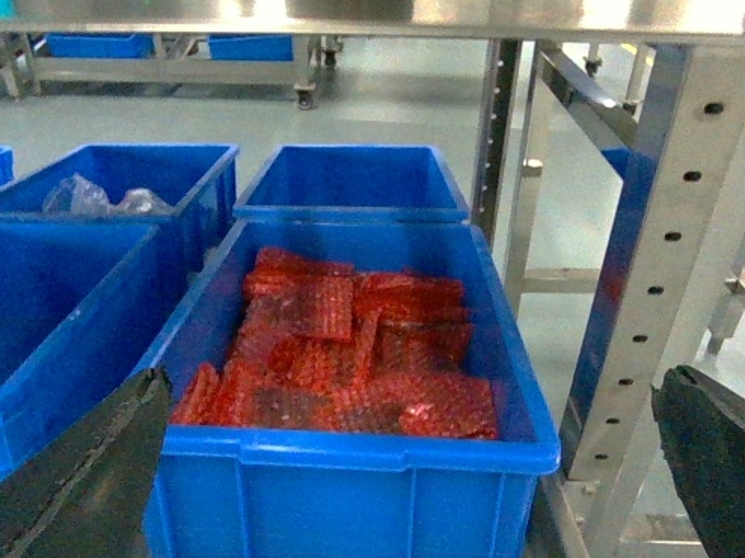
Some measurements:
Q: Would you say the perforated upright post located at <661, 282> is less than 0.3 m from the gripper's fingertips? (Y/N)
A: N
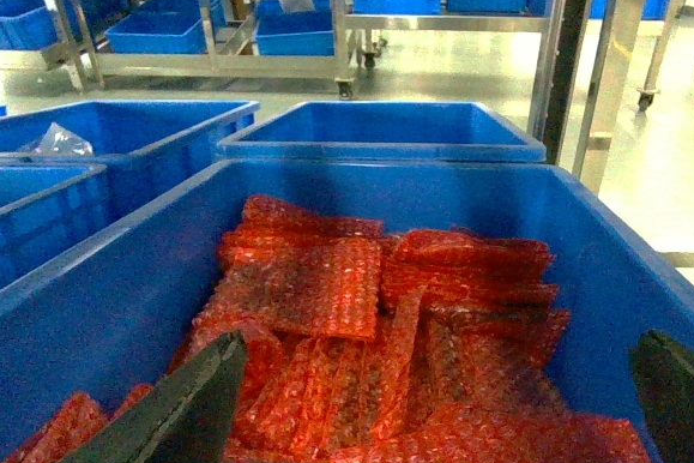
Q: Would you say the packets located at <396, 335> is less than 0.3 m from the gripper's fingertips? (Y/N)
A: Y
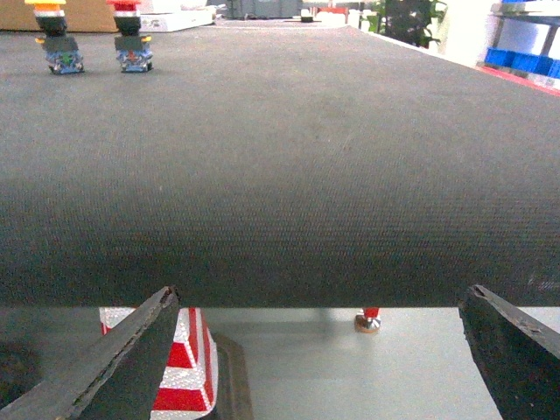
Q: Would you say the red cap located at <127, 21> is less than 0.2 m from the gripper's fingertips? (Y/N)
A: N
